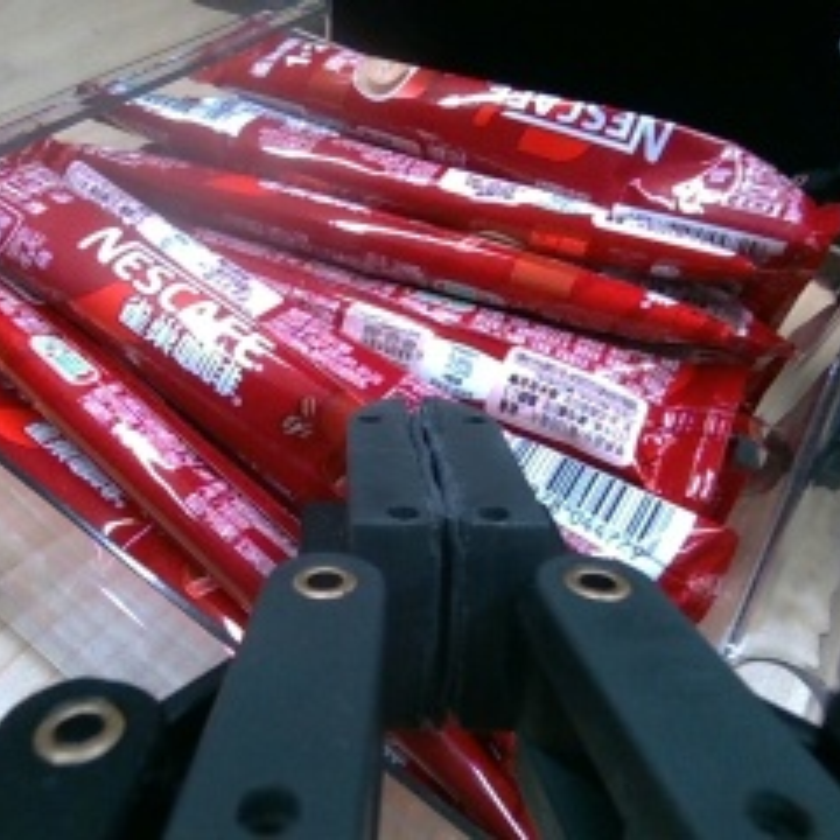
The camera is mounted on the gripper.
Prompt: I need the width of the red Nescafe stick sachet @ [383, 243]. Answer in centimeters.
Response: 1.1

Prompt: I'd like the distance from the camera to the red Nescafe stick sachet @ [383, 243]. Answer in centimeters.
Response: 14.0

